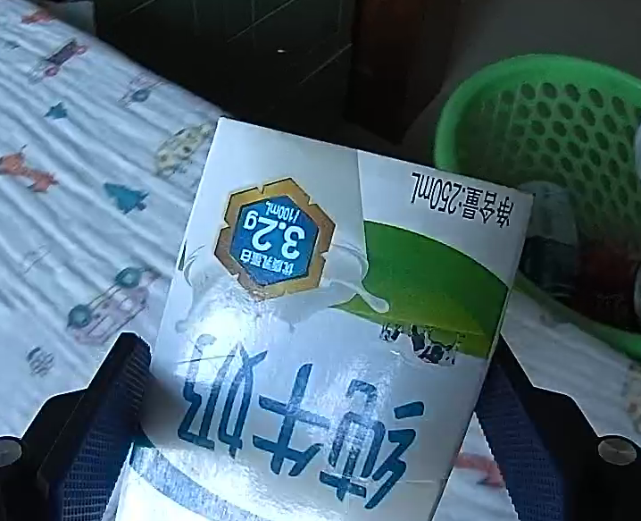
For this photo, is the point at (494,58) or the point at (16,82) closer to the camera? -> The point at (16,82).
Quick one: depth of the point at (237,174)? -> 10.5 cm.
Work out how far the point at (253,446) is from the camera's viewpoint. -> 10.1 cm.
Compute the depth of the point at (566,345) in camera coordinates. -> 25.4 cm.
